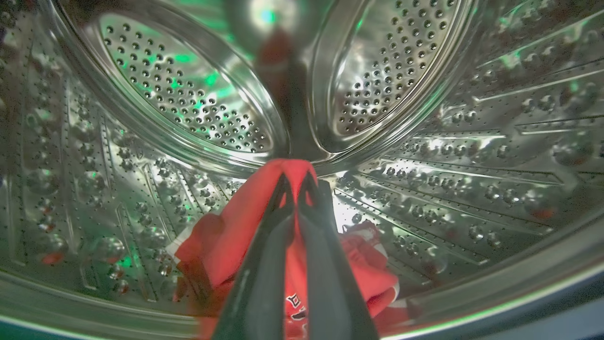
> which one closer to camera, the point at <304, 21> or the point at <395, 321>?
the point at <395, 321>
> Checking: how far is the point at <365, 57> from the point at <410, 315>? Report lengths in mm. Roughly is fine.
312 mm
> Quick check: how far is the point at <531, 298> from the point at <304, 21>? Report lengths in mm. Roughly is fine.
333 mm
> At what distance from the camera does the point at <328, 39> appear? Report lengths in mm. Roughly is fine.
315 mm
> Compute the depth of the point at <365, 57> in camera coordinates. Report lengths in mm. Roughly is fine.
333 mm
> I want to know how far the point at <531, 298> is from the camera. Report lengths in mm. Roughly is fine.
119 mm
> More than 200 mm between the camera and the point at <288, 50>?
yes
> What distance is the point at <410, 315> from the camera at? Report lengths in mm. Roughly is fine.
160 mm
